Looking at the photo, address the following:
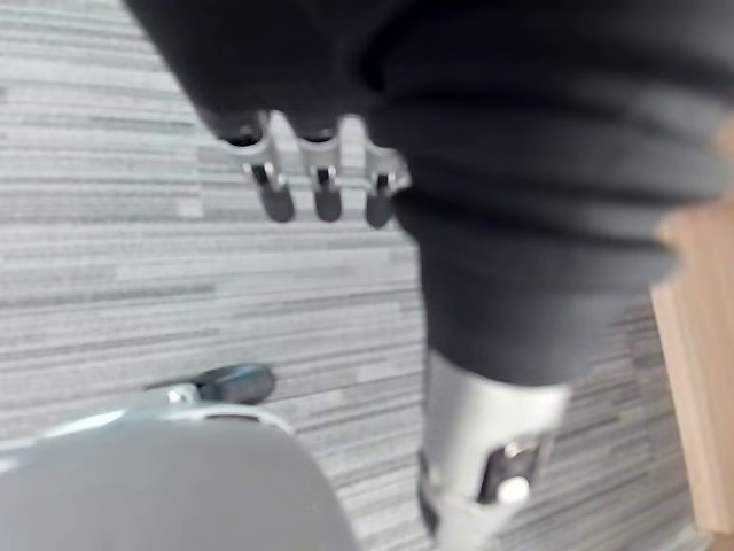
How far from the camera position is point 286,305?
1.994 ft

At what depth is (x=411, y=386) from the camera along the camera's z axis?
2.189ft

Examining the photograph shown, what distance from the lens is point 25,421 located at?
18.48 inches

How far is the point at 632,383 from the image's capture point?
2.878ft

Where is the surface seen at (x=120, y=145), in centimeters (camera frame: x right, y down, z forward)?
(-41.1, -22.2, 56.2)

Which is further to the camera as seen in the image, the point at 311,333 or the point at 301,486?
the point at 311,333

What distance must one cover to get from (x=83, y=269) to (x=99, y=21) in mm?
429

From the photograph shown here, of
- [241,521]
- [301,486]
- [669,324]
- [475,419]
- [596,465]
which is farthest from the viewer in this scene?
[669,324]

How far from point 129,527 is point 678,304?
1.155 meters

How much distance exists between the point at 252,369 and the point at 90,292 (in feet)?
0.862

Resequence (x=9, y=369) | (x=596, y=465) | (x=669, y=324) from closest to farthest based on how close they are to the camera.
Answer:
(x=9, y=369) → (x=596, y=465) → (x=669, y=324)

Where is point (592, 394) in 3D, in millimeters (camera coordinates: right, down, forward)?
(517, 265, 826)

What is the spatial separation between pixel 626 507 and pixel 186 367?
101.8 centimetres

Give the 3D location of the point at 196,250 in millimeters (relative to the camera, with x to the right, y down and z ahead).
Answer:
(-295, -54, 573)

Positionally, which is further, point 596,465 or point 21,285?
point 596,465

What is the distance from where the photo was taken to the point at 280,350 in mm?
594

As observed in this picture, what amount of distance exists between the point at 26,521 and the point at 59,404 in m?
0.494

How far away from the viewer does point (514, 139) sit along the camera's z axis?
0.144 feet

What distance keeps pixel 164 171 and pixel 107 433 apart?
53.3 centimetres

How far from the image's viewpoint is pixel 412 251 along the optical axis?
70.9 cm

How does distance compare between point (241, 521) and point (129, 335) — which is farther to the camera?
point (129, 335)

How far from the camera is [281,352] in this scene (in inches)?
23.40

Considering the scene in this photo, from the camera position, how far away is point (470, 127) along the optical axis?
4.5 centimetres
